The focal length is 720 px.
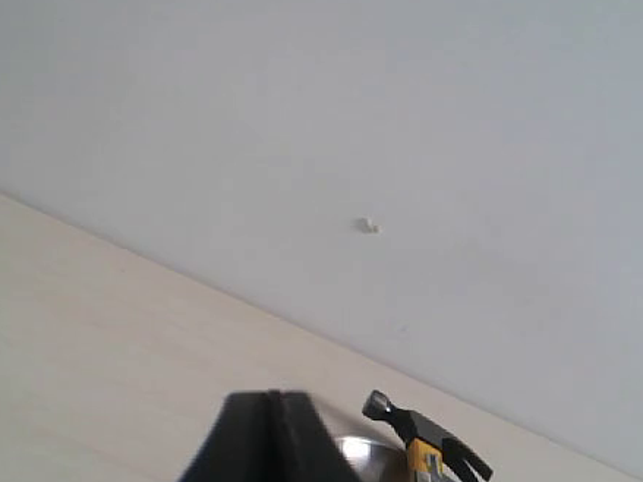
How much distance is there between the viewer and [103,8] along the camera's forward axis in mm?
564

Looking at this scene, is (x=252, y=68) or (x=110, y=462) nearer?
(x=110, y=462)

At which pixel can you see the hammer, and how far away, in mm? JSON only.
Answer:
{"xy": [428, 465], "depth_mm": 506}

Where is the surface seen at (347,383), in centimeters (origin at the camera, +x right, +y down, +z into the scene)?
(2.4, 12.9, 65.5)

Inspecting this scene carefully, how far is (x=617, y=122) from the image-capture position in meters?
0.613

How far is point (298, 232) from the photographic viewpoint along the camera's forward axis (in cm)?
65.9

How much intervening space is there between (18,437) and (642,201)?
0.529 m

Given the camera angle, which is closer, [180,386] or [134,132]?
[180,386]

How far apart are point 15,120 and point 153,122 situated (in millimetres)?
120

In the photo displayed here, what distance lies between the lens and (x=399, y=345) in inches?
28.18

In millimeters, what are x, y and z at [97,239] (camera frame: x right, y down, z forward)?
(-210, -1, 661)

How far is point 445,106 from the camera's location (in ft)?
1.983

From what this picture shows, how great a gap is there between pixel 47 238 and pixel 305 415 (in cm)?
56.6

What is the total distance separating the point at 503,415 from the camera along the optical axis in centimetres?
74.6

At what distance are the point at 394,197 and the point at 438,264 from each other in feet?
0.264

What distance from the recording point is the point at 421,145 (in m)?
0.621

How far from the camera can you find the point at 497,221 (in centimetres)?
65.5

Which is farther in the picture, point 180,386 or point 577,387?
point 577,387
